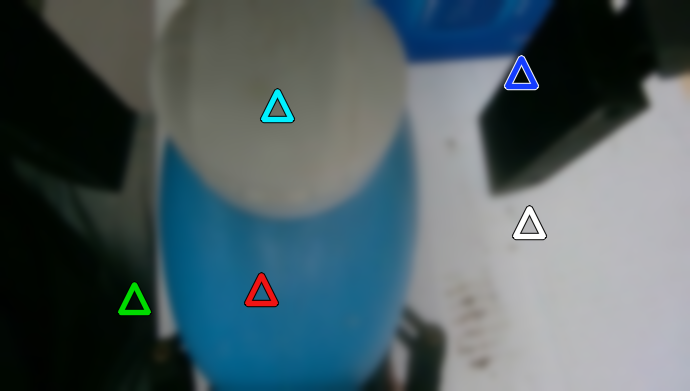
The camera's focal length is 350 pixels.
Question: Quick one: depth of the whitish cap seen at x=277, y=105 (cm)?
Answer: 4.5 centimetres.

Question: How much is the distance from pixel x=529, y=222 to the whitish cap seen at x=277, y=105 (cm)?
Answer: 30.6 centimetres.

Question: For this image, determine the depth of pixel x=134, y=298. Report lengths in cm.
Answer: 37.8 centimetres.

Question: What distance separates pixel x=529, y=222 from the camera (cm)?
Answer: 30.0 centimetres.

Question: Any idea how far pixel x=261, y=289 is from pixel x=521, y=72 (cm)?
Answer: 8.6 centimetres.

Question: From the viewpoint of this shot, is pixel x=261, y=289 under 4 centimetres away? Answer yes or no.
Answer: No.

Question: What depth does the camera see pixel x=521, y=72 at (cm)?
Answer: 9.5 centimetres.

